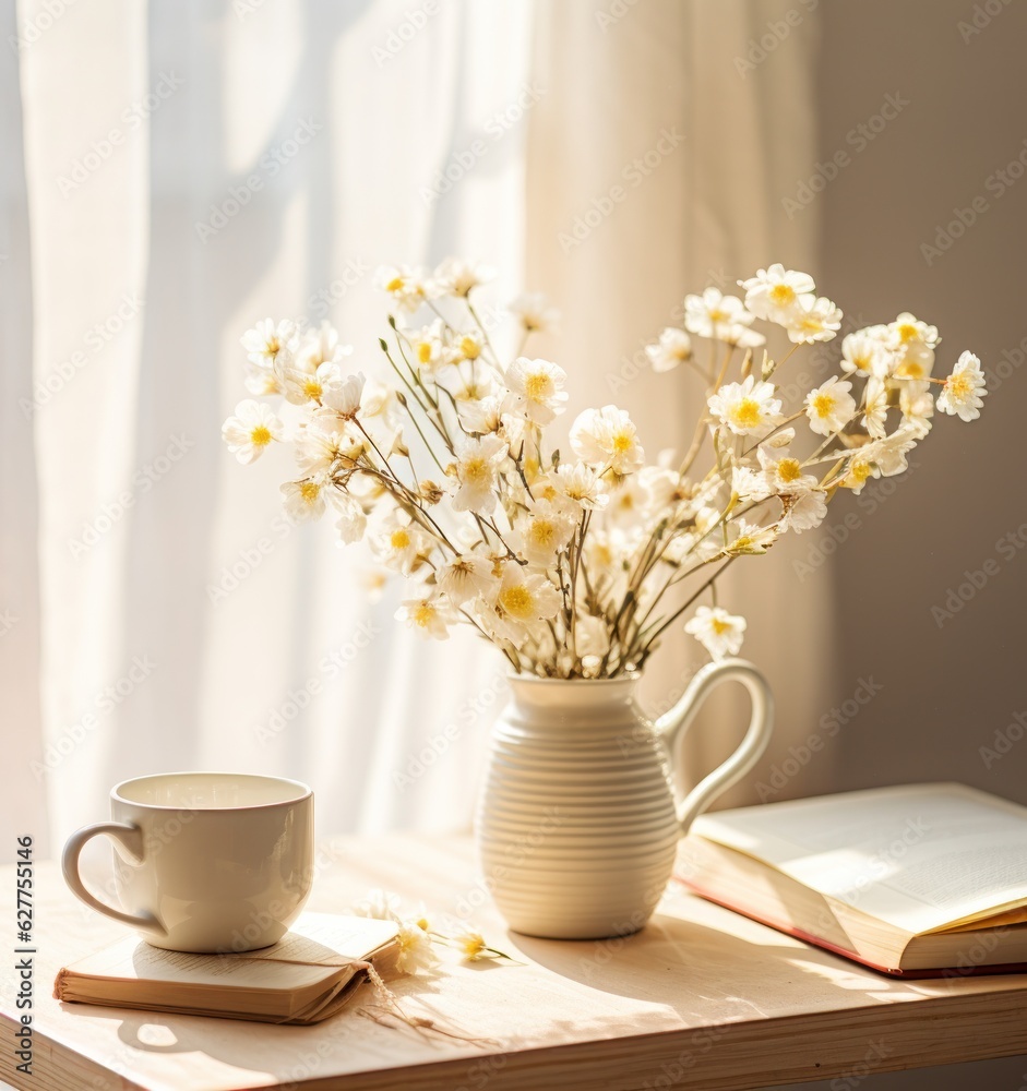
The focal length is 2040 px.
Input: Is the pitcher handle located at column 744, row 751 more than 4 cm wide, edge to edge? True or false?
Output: true
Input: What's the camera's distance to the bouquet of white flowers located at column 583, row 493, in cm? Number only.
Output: 93.4
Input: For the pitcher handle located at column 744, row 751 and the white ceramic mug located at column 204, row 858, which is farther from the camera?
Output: pitcher handle
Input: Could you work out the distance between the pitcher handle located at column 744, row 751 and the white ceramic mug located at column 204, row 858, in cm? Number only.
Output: 31.0
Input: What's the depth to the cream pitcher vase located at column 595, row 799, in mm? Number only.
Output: 998
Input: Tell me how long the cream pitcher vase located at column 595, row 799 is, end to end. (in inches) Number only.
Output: 6.6
